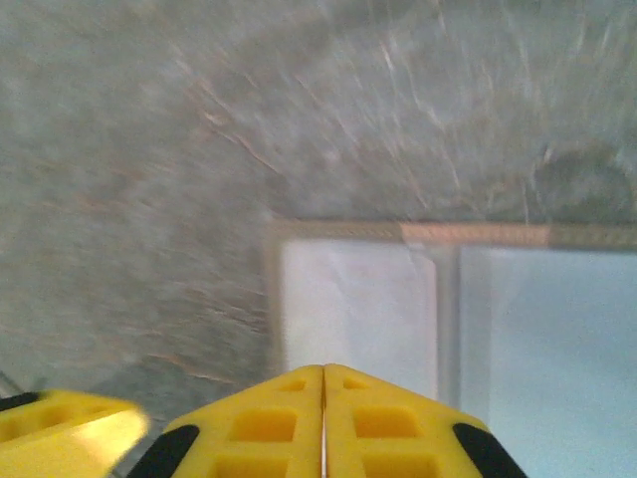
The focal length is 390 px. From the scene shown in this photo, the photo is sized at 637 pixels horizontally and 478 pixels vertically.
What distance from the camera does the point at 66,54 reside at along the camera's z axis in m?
0.226

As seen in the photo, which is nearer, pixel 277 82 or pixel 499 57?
pixel 499 57

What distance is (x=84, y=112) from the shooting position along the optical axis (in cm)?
22.6

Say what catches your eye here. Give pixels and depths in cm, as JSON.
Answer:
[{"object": "desk", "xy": [199, 149], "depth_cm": 18.0}, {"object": "card holder", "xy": [358, 299], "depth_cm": 14.7}]

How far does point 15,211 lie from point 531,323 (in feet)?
1.154

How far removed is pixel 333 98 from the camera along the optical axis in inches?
5.50

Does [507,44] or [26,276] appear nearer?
[507,44]

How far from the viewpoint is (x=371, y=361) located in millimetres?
148

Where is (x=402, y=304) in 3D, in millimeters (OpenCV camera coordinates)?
(28, 24, 138)

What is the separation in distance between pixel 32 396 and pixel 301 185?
0.131 meters

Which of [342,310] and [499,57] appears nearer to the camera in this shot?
[499,57]

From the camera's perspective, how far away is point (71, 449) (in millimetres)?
137

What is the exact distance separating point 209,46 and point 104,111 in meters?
0.088

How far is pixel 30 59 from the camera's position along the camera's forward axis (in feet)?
0.816

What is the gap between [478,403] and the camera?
0.422 ft

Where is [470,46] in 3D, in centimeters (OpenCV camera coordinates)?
(4.4, -5.6, 11.4)

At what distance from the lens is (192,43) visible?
0.564ft

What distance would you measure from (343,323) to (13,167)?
0.285 m
